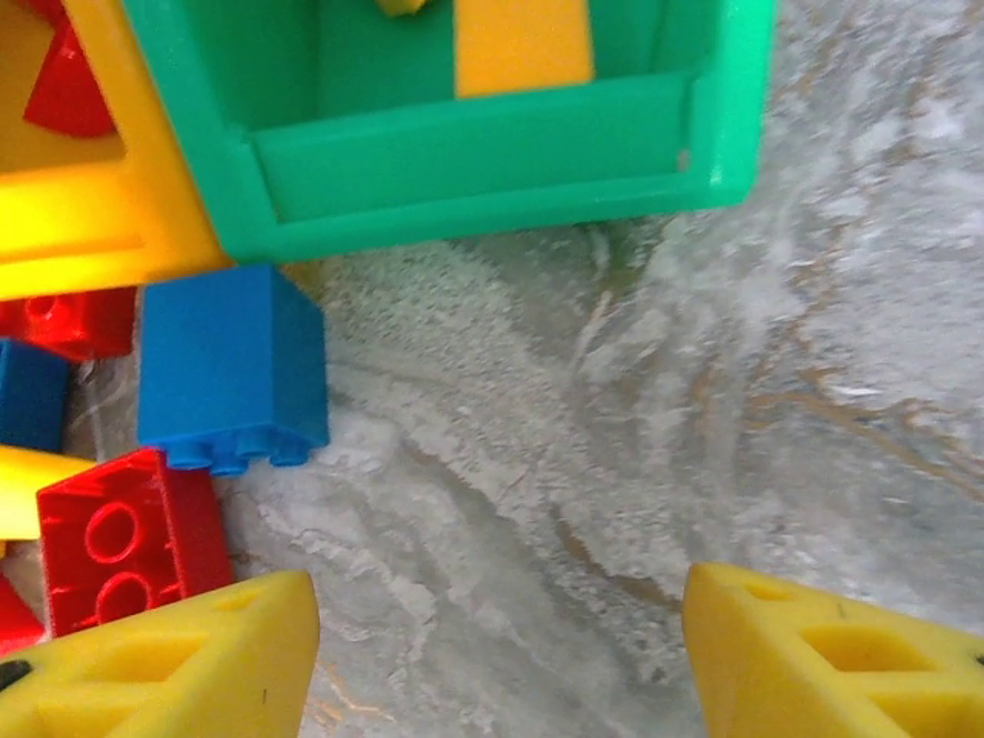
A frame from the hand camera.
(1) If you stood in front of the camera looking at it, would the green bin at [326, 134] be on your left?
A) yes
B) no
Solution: B
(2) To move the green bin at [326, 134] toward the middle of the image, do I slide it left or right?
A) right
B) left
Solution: A
